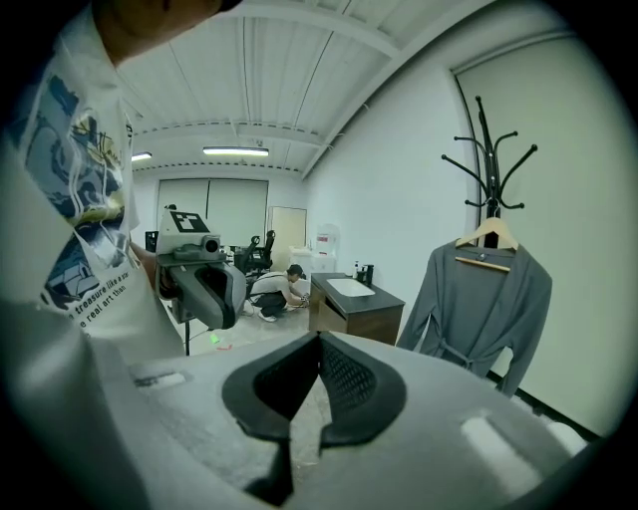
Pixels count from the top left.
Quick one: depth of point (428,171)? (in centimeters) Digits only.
77.4
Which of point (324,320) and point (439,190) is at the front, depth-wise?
point (439,190)
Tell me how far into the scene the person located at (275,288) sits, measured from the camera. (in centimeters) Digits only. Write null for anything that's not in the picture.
170.5
